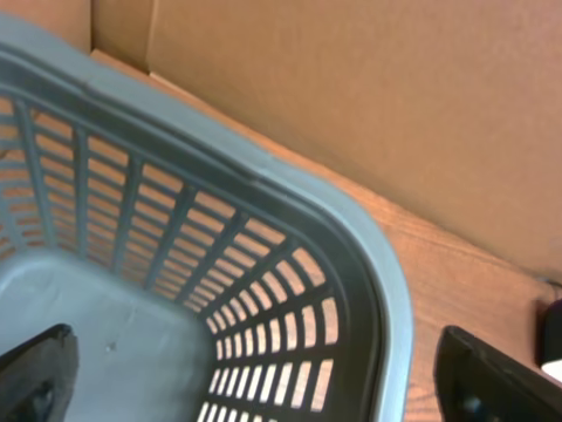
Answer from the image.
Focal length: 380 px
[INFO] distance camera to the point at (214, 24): 482 millimetres.
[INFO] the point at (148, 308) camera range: 380 millimetres.
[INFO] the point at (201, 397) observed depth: 359 millimetres.
